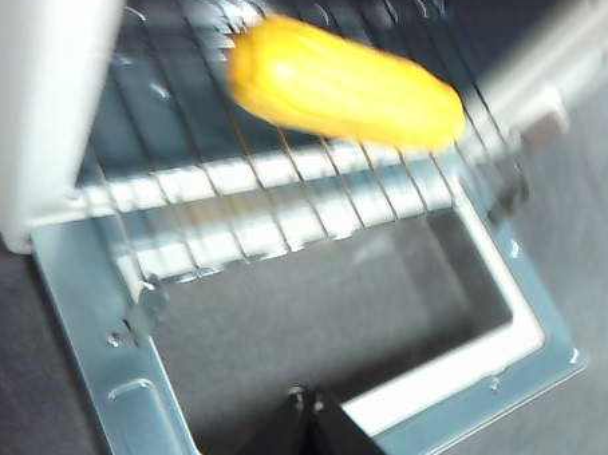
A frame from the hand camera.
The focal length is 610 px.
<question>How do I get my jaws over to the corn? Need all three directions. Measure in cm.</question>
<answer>Right 0 cm, up 6 cm and forward 17 cm.</answer>
